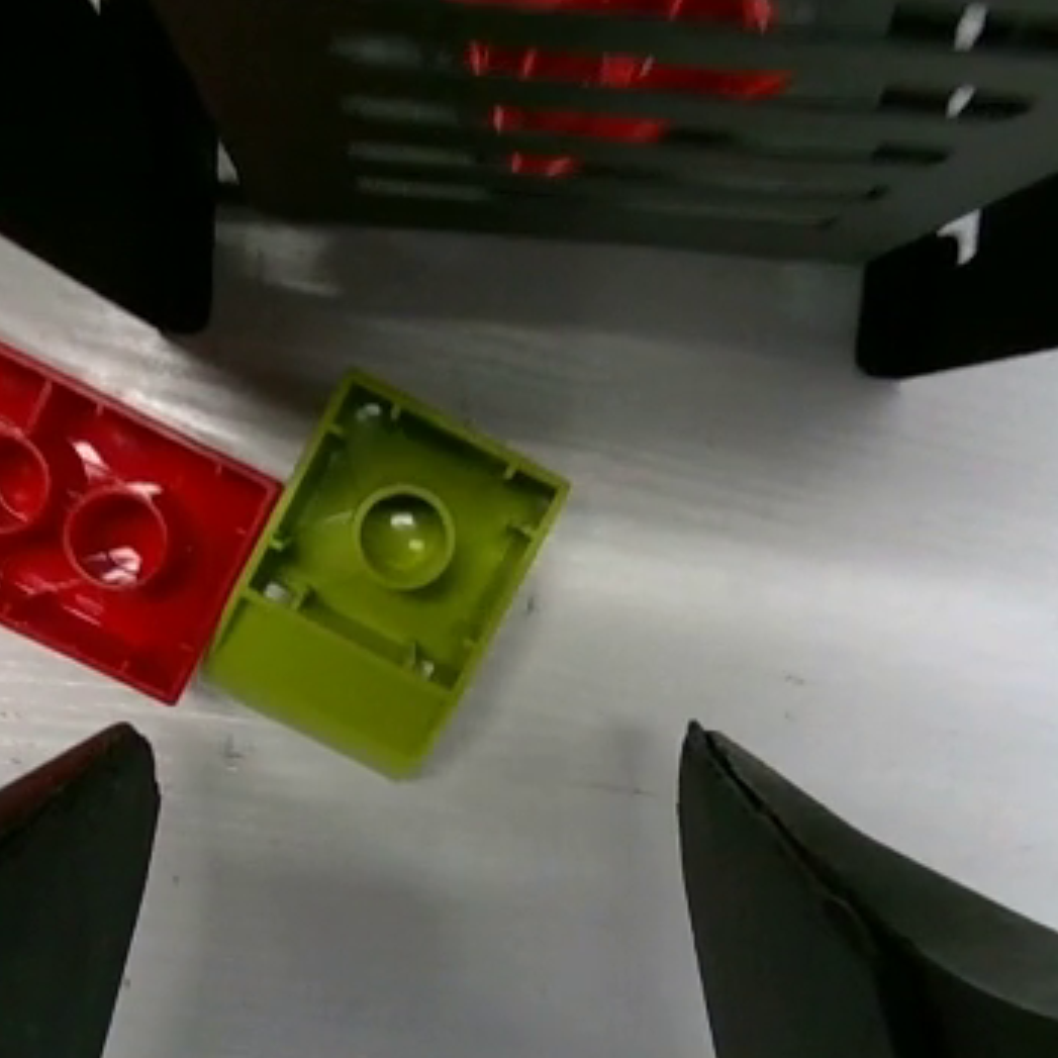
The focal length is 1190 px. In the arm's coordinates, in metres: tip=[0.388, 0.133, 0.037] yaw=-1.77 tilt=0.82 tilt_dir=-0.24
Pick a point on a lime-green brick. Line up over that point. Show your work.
Lime-green brick: at (407, 532)
Where the gripper would land: (414, 752)
Offset right in the image: about -0.002 m
Offset up in the image: about 0.028 m
Image right, in the arm's axes = (cos(yaw), sin(yaw)) = (cos(-1.77), sin(-1.77)) = (-0.198, -0.980)
Image up, in the arm's axes = (-sin(yaw), cos(yaw)) = (0.980, -0.198)
Move = offset right * image right + offset up * image up = -0.002 * (-0.198, -0.980) + 0.028 * (0.980, -0.198) = (0.028, -0.004) m
Goal = tip + move = (0.388, 0.133) + (0.028, -0.004) = (0.416, 0.129) m
Length of the move = sqrt(0.028^2 + (-0.004)^2) = 0.028 m
Lined up already (within 0.02 m)? 0.028 >= 0.02, so no
